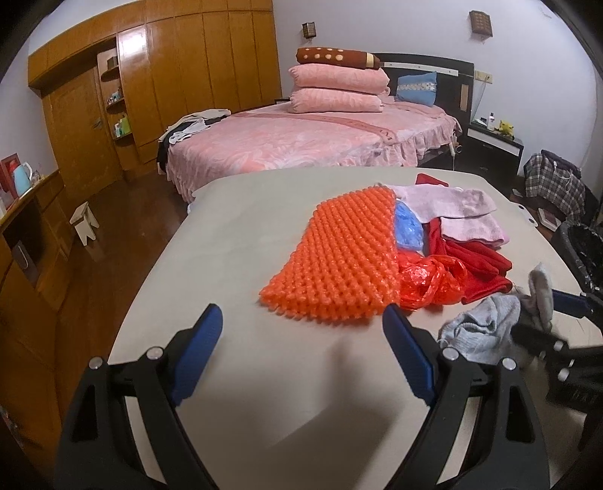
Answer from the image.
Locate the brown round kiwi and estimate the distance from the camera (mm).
Not in view
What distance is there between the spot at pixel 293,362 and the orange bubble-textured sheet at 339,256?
87 mm
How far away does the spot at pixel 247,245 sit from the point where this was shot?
262 mm
